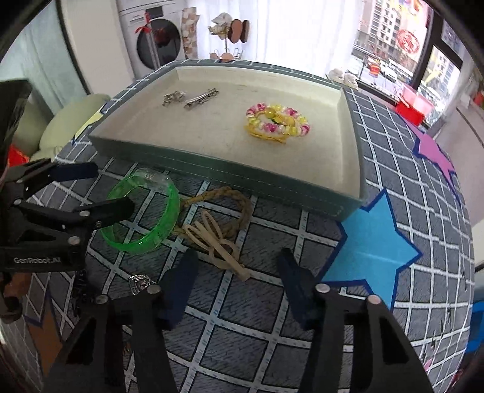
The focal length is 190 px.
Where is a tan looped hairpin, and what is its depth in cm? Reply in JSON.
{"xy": [202, 235], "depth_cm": 12.7}
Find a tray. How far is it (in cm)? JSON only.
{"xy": [315, 172], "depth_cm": 16.0}
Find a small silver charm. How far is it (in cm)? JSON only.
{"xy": [138, 281], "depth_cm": 11.2}
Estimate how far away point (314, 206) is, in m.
0.132
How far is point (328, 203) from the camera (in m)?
0.123
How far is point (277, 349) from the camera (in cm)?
9.3
